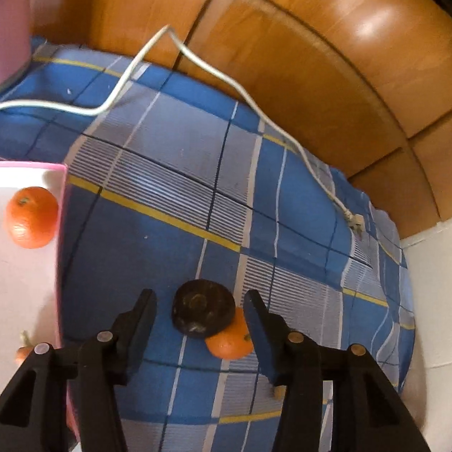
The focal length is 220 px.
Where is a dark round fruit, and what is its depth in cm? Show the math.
Pixel: (203, 305)
Endpoints: (173, 304), (234, 314)
Size in pixels = √((234 - 173)² + (314 - 304)²) = 62 px
True size ≈ 4.1 cm
Distance from the camera = focal length · true size / size in pixels = 220 · 4.1 / 62 = 14.5 cm
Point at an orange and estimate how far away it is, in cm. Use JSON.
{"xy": [30, 221], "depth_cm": 9.8}
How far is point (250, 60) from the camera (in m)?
0.22
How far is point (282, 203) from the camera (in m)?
0.24
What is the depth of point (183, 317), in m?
0.13
